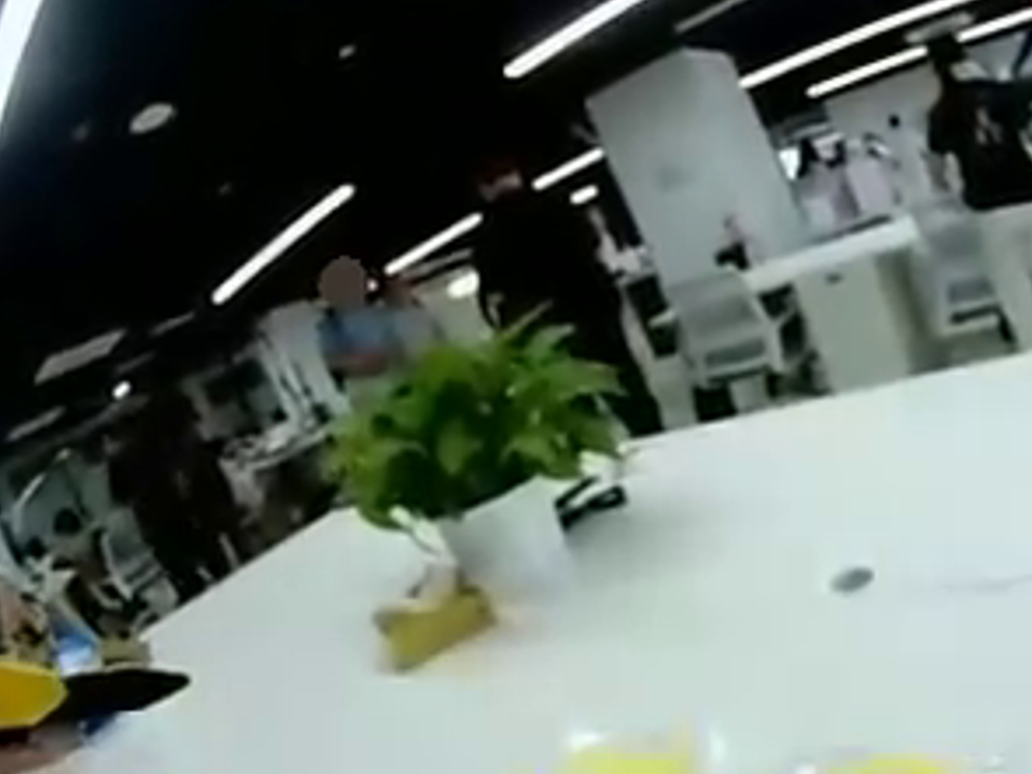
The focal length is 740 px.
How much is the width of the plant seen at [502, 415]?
around 188 mm
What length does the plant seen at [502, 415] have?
around 369 mm
